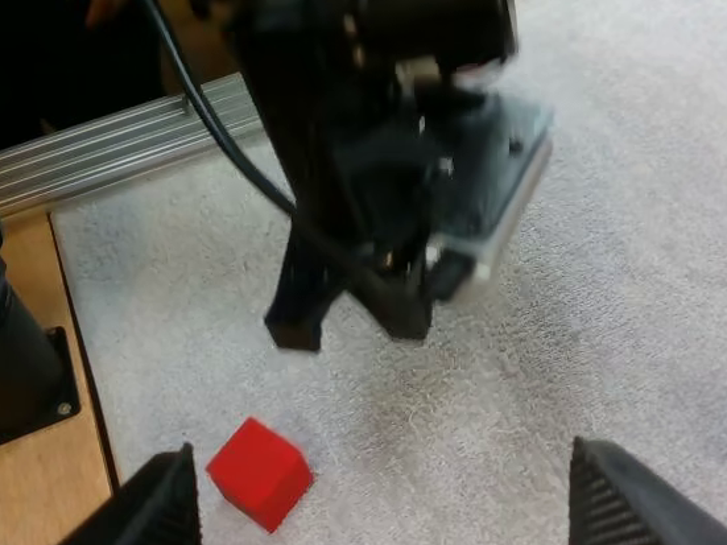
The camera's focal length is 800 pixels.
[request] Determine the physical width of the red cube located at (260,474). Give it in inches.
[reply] 2.0 in
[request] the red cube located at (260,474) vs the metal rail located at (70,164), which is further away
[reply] The metal rail is the more distant one.
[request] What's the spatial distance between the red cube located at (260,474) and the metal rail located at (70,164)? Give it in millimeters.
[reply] I get 357 mm.
